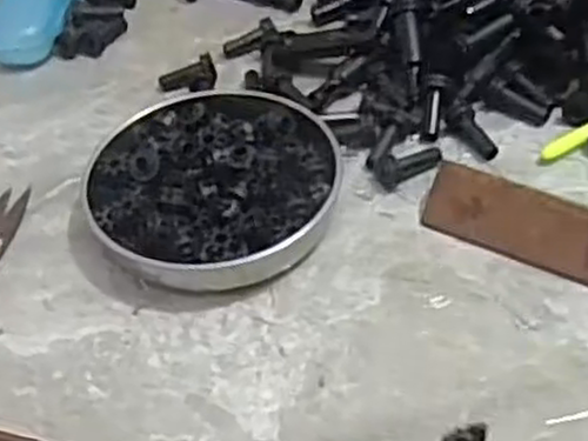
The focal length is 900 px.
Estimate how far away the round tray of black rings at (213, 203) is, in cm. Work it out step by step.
Opposite edges: (82, 190), (340, 190)
Actual span ≈ 14.3 cm
Apparent span = 340 - 82 = 258 px
Depth = focal length × actual span / apparent span = 900 × 14.3 / 258 = 49.9 cm
